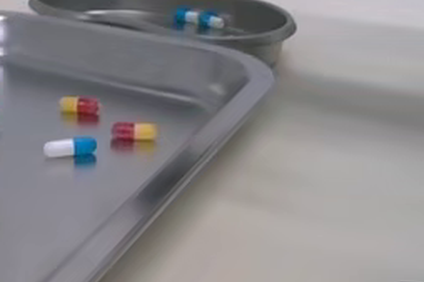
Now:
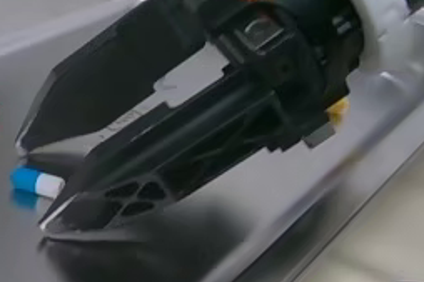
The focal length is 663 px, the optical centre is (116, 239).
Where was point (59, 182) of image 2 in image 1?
out of view
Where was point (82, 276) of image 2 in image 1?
out of view
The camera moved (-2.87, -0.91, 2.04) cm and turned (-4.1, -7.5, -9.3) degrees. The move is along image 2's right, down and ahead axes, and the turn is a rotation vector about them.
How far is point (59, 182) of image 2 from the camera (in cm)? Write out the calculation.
Match in image 1: out of view, so can't triangulate
Estimated depth ≈ 21.7 cm
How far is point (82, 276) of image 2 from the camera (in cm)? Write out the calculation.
Match in image 1: out of view, so can't triangulate
Estimated depth ≈ 18.7 cm
